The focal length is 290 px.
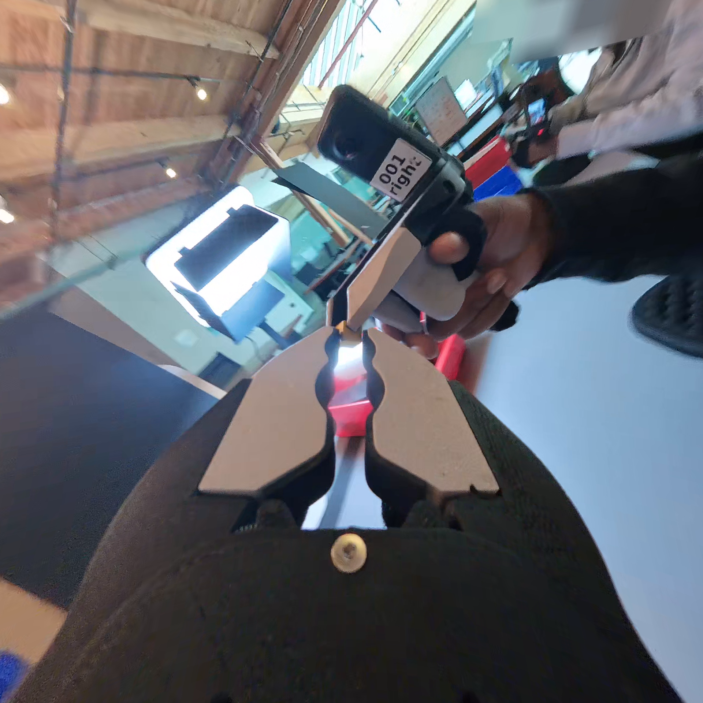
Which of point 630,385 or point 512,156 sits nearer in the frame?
point 630,385

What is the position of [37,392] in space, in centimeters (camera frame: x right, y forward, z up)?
(-45.6, 42.9, -5.9)

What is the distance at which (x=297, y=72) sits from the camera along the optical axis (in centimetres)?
421.1

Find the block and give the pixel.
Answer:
(343, 326)

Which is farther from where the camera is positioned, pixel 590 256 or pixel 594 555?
pixel 590 256

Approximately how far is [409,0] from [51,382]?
677.6cm

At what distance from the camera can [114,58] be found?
8.904 ft

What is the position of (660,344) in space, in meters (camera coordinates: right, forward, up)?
(0.309, 0.294, 0.007)

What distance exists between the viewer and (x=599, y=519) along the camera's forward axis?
0.781 feet

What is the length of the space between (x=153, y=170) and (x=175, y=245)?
5.407 meters

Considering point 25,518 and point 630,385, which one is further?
point 25,518

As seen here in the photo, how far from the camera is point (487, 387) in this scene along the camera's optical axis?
425mm

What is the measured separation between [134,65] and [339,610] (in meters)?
4.595

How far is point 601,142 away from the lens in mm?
662

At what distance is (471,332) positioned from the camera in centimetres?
21.5

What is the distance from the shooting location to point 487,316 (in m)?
0.209

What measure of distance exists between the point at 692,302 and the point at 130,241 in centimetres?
601.5

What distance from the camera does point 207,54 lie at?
11.399 ft
